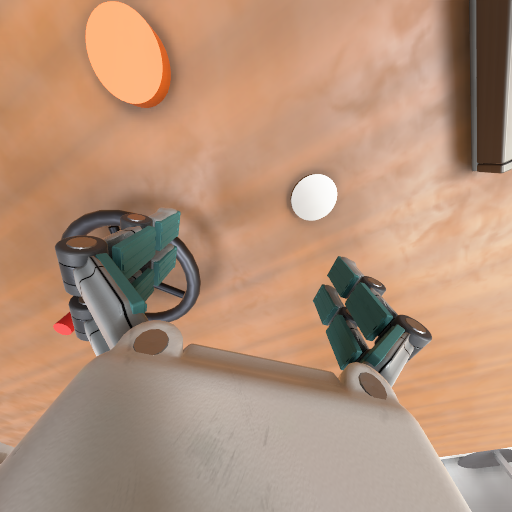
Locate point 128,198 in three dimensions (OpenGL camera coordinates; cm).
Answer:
(-13.1, 5.9, -19.2)

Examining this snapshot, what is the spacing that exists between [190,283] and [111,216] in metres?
0.086

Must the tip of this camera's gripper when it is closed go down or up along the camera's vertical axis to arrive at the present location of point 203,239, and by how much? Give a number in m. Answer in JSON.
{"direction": "up", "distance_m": 0.023}

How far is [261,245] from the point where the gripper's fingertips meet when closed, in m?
0.067

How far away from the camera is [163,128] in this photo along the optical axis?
0.535 ft

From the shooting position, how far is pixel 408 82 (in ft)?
0.479

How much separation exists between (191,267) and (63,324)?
0.422 ft

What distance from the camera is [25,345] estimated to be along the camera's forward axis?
0.307 metres

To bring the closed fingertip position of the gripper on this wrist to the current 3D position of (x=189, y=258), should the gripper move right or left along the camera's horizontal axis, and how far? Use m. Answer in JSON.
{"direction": "left", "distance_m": 0.060}

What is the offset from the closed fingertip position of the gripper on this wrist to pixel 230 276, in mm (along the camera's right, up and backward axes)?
(-31, -22, -86)

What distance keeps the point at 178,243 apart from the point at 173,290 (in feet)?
0.184

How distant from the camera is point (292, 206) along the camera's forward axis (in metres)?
0.187

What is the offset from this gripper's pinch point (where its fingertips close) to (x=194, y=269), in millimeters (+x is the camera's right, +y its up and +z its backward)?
(-58, -9, -30)

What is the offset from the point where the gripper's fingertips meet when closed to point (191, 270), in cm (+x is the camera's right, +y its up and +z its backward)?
(-6.0, -1.0, -2.8)

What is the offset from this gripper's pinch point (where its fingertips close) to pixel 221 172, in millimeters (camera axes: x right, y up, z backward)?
(-32, 84, -30)

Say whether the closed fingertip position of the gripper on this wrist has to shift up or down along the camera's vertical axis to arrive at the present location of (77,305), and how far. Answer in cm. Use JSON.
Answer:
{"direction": "down", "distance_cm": 1.7}

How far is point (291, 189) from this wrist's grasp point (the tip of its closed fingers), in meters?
0.086

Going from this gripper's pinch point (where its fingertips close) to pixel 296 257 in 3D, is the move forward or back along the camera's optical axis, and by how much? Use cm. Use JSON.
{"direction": "forward", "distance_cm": 7.1}

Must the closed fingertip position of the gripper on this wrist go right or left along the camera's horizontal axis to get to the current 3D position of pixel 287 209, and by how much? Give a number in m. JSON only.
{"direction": "right", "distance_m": 0.034}

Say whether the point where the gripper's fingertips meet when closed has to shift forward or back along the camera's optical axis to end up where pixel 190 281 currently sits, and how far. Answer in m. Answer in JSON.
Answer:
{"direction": "forward", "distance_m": 0.033}
